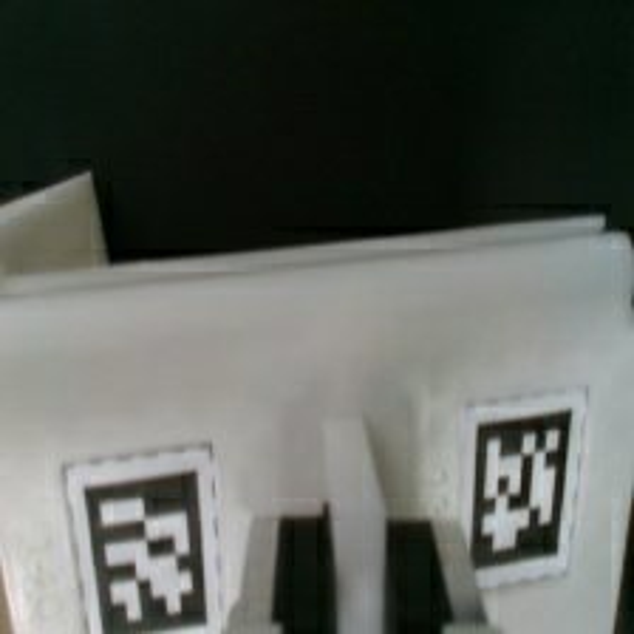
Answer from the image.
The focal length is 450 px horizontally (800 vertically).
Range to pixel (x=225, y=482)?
I'd estimate 8.2 cm.

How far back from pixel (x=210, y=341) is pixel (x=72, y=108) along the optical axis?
About 4.9 cm.

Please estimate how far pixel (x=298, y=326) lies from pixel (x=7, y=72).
Best guess: 10.1 cm.

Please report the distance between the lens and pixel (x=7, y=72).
The depth is 12.2 cm.

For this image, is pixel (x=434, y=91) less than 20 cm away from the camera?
yes

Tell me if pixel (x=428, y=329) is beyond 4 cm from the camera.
yes

